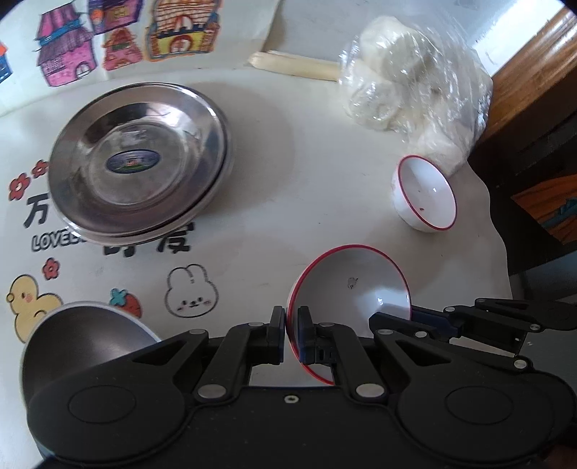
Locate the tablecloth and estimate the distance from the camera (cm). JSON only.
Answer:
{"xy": [252, 180], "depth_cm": 23.9}

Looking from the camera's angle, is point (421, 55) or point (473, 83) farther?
point (473, 83)

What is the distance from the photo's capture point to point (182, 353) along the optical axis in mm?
76

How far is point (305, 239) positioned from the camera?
237 mm

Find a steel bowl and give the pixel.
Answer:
(83,343)

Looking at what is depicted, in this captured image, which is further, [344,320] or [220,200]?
[220,200]

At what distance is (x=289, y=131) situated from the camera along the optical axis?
270 millimetres

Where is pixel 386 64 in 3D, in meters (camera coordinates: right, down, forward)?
(0.100, -0.193, 0.224)

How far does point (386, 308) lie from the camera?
7.12 inches

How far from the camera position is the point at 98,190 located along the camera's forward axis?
0.180 metres

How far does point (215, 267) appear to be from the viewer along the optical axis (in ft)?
0.674

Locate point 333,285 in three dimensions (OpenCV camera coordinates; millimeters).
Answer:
(28, 26, 181)

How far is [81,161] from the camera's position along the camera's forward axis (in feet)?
0.571

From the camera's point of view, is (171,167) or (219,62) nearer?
(171,167)

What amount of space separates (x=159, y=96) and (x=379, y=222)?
25.5 cm

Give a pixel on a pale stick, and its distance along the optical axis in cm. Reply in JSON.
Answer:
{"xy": [296, 65], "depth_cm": 28.4}

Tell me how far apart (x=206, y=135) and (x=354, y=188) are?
0.514 ft

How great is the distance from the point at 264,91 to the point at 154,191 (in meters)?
0.178

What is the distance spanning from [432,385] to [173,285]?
185 mm

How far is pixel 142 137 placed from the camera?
0.207 meters
